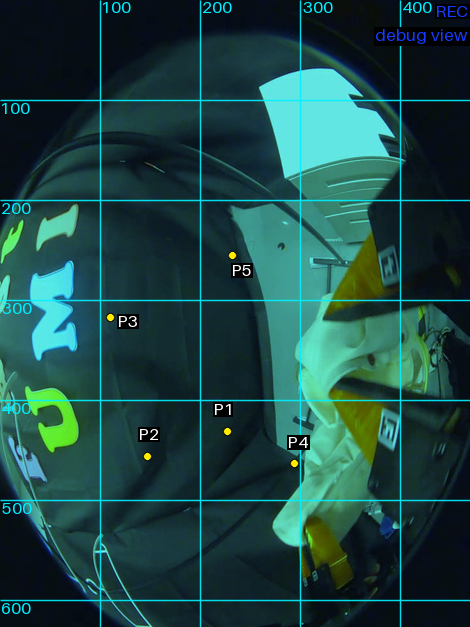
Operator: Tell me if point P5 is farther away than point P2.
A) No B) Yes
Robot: B)
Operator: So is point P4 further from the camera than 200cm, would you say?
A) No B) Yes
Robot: A)
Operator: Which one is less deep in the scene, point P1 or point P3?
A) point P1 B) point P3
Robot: B)
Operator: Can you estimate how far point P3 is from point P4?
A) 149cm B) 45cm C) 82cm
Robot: A)
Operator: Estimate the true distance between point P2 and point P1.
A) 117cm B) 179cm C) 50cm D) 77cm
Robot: C)
